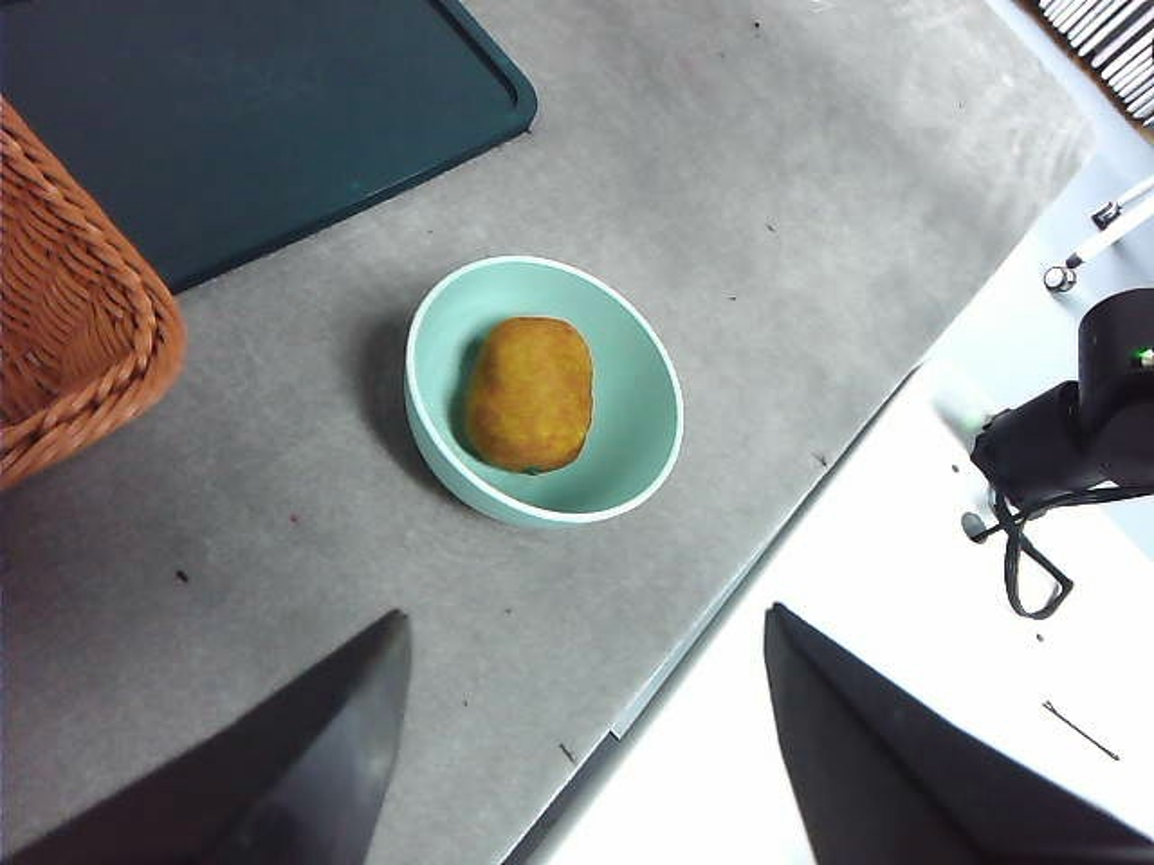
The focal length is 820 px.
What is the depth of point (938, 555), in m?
0.461
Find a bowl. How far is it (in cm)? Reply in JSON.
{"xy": [635, 386], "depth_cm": 37.6}
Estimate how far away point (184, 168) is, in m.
0.355
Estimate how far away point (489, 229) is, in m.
0.423
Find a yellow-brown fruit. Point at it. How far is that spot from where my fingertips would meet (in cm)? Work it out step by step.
Where the fingertips would meet: pixel (597, 630), depth ≈ 12.3 cm
Yellow-brown fruit: pixel (527, 390), depth ≈ 33.6 cm
Forward = object depth − fingertip depth = 33.6 − 12.3 = 21.3 cm
Right of the fingertips ≈ -2.7 cm
Down from the fingertips ≈ -4.8 cm
Distance = √(forward² + right² + down²) = √(21.3² + (-2.7)² + (-4.8)²) = 22.0 cm
